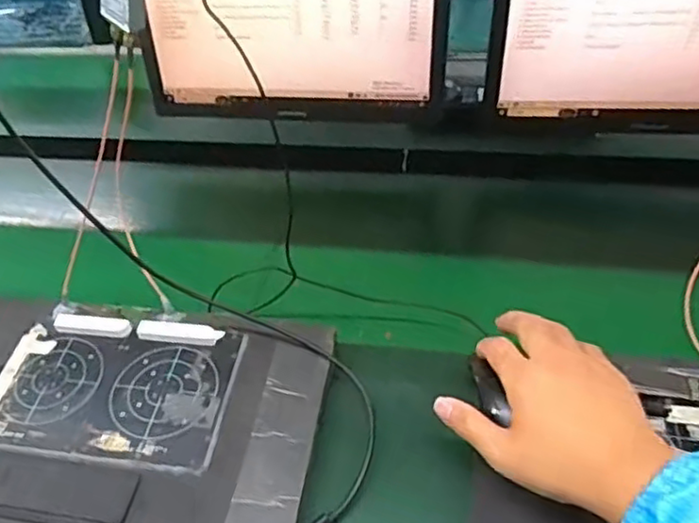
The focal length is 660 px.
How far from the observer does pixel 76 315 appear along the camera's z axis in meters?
0.600

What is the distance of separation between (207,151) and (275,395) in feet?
1.469

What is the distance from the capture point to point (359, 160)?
2.936 feet

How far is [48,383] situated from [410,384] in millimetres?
306

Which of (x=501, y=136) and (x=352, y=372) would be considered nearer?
(x=352, y=372)

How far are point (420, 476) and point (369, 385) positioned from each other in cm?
8.5

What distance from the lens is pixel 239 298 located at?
2.189 ft

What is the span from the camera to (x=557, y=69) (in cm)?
72.9

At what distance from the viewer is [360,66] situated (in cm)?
76.2

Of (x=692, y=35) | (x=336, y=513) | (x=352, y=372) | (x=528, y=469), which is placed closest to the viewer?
(x=528, y=469)

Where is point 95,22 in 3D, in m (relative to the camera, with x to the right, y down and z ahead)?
(-0.436, -0.411, 1.095)

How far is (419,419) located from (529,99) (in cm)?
41.7

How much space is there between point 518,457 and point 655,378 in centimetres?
17.5

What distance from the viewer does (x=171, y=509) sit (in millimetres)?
461

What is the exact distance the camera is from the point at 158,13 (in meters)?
0.753

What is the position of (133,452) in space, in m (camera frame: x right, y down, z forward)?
(-0.167, 0.147, 0.494)

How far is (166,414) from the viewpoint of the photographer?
51.6 centimetres

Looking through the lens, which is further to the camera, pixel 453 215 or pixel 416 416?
pixel 453 215

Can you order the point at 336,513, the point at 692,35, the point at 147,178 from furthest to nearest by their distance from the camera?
the point at 147,178, the point at 692,35, the point at 336,513

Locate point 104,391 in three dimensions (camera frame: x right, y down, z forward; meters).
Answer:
(-0.206, 0.109, 0.536)

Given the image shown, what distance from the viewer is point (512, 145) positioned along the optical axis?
87.1cm

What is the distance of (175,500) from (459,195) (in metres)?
0.562
